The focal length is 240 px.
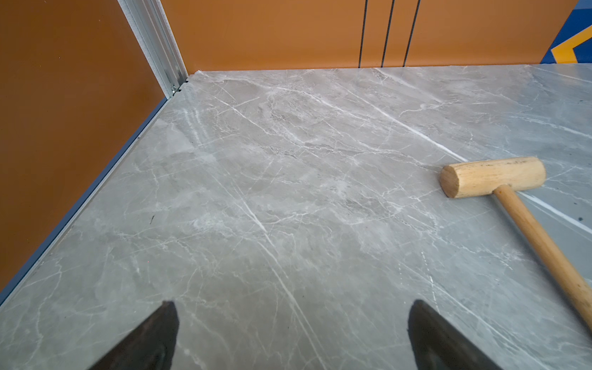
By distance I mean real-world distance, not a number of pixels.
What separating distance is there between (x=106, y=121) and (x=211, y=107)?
126 millimetres

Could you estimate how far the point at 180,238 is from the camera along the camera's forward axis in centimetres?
20.9

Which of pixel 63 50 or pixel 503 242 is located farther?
pixel 63 50

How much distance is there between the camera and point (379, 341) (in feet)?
0.498

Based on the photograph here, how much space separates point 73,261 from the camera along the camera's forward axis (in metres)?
0.205

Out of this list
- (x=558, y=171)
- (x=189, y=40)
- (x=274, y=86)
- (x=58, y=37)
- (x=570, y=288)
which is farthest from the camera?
(x=189, y=40)

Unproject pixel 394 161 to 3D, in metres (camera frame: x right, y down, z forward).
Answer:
(0.101, -0.023, 0.245)

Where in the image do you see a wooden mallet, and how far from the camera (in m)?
[492,175], 0.193 m

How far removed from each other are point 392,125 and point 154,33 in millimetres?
382

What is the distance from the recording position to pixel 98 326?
17.0 cm

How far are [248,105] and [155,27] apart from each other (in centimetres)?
20.2

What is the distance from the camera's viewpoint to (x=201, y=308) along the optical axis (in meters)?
0.172

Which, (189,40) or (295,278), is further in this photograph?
(189,40)

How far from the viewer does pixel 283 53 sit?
404mm

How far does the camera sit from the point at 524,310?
155 millimetres

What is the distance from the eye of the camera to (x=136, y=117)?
0.334 m

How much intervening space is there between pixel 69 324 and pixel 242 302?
12.5 centimetres

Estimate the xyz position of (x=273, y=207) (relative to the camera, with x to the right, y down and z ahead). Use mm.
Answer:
(-21, 19, 222)
